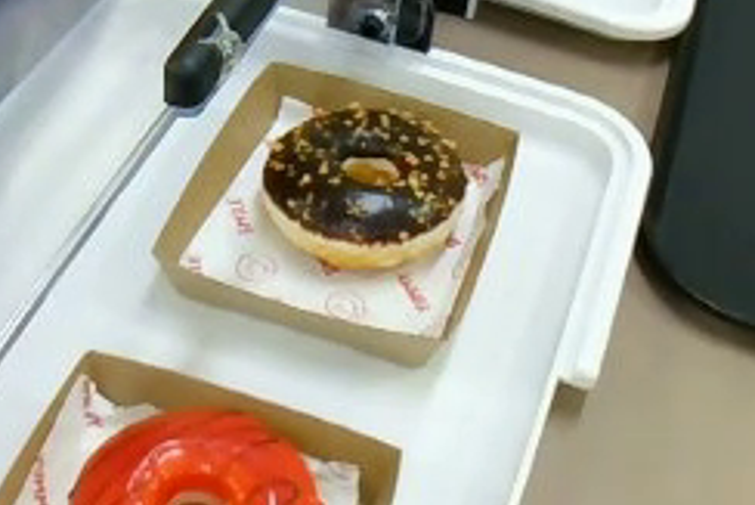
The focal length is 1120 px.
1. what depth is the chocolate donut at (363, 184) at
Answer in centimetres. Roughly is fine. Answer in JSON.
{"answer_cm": 50}
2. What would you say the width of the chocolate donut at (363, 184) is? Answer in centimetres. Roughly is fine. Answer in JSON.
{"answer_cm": 9}
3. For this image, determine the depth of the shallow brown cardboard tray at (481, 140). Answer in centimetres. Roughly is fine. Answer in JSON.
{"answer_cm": 54}
